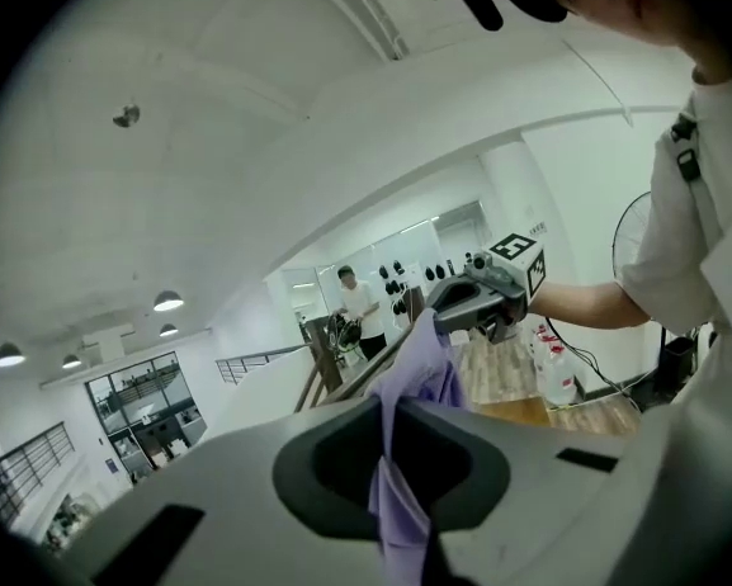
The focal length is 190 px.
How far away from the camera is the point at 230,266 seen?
2895 mm

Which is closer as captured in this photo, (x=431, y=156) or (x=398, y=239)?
(x=431, y=156)

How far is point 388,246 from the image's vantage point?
3665 millimetres

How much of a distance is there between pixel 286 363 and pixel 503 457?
7.831 feet

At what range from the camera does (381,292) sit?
3880 mm

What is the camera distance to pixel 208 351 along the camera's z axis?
471.8 centimetres

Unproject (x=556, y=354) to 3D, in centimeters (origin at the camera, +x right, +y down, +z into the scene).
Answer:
(151.0, 47.9, 106.3)

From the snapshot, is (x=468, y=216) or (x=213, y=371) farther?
(x=213, y=371)

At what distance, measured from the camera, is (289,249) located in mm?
2205

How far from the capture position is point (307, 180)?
187.9 centimetres

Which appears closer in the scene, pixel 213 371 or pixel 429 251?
pixel 429 251

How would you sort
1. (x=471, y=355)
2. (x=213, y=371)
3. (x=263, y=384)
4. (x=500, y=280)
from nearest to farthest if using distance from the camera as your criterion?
(x=500, y=280), (x=263, y=384), (x=471, y=355), (x=213, y=371)

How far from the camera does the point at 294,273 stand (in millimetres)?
3781

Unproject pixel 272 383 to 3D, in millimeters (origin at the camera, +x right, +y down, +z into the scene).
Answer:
(-1028, 966, 1844)

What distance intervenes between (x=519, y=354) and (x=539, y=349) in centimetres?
89.3

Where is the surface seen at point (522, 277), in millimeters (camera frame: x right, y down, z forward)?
(189, -22, 190)

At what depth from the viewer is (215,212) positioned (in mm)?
2548

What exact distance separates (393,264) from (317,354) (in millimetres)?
2202

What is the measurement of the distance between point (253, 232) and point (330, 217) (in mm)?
1406

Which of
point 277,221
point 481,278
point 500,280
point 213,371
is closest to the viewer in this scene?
point 500,280

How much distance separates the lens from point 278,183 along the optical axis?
2096 mm

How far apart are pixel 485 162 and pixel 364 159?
6.920 feet

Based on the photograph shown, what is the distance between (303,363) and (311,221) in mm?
1679
